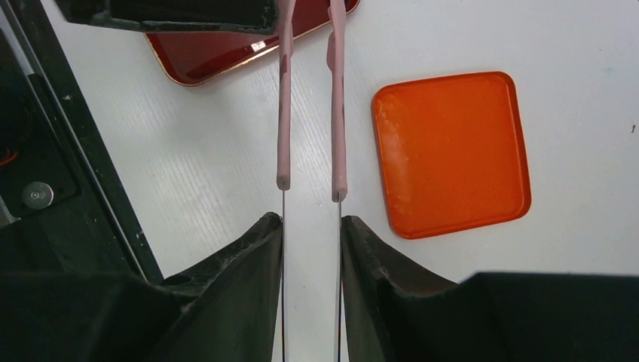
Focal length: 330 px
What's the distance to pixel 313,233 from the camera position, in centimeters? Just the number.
38.3
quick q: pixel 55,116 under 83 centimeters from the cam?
Yes.
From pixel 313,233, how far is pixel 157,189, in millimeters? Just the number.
183
